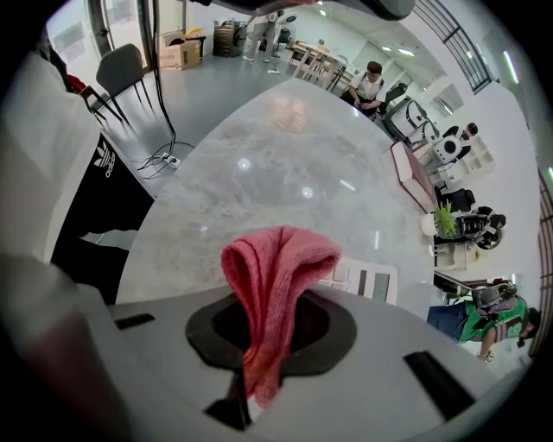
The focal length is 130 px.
1. Give me the range from the camera to the spot at (173, 198).
120 millimetres.
2. Give me the range from the camera to the spot at (226, 241).
126 millimetres.
3. Give me the range from the camera to the spot at (371, 186).
214 millimetres.
4. Give me the range from the camera to the spot at (390, 232).
199 millimetres.
5. Give me the range from the camera to the spot at (206, 194).
132 millimetres.
6. Give me the range from the camera to the spot at (360, 214).
185 millimetres.
